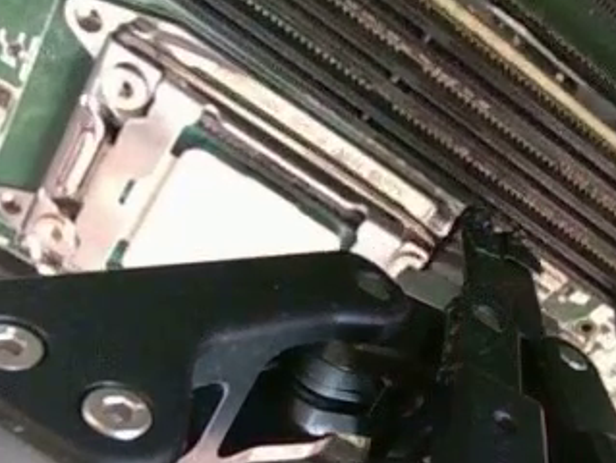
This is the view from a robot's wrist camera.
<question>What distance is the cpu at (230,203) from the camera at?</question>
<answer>16.9 cm</answer>
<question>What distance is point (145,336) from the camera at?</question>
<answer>8.4 cm</answer>
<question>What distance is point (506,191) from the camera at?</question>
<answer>15.8 cm</answer>
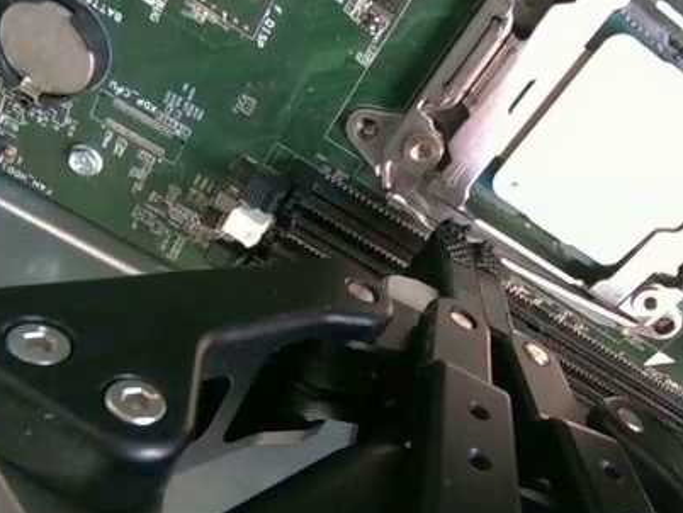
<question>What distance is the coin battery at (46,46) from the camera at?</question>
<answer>15.3 cm</answer>
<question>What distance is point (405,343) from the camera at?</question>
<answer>11.2 cm</answer>
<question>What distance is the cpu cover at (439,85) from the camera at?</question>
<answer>14.4 cm</answer>
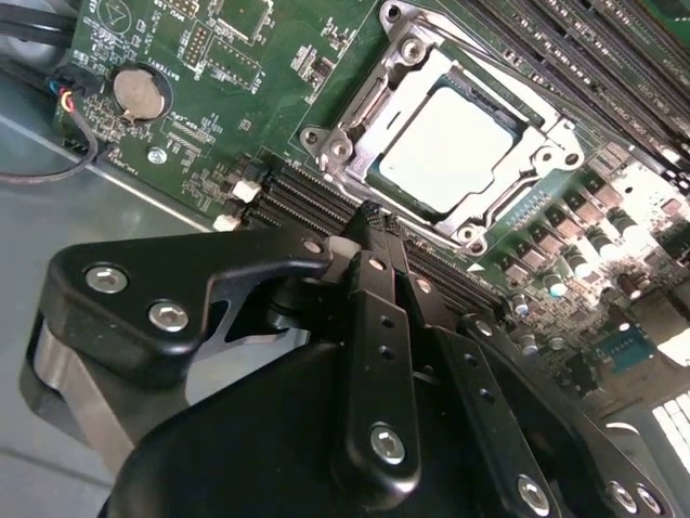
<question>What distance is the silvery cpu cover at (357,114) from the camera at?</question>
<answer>16.7 cm</answer>
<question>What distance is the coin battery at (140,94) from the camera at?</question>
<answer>16.8 cm</answer>
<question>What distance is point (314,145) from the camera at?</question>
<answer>18.1 cm</answer>
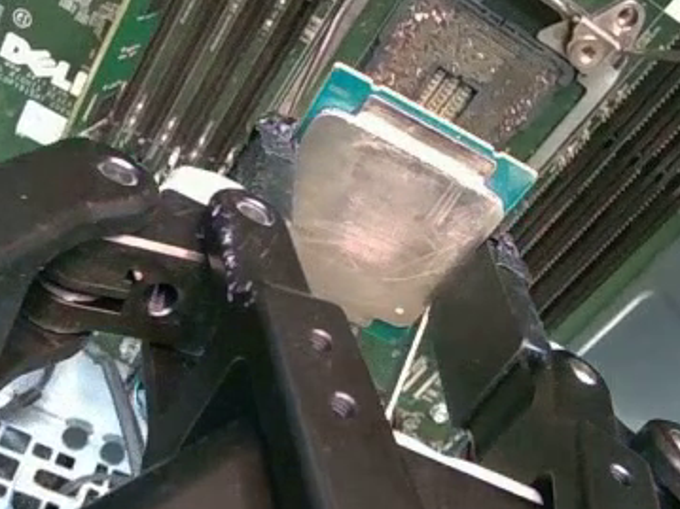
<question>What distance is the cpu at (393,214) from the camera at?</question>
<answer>14.6 cm</answer>
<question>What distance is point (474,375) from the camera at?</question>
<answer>13.2 cm</answer>
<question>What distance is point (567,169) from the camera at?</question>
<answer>22.6 cm</answer>
